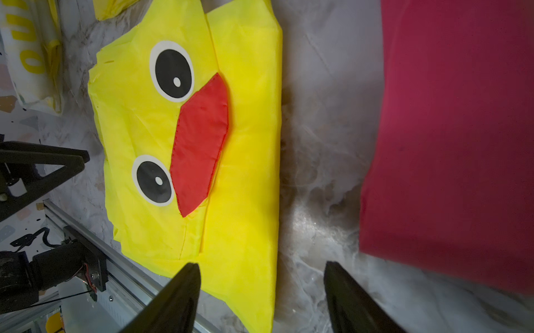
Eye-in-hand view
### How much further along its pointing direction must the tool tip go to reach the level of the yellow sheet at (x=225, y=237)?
5.2 cm

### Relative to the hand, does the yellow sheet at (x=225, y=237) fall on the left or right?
Left

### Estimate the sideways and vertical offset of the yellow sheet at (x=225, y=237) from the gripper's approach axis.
Left 3.3 cm, then down 3.2 cm

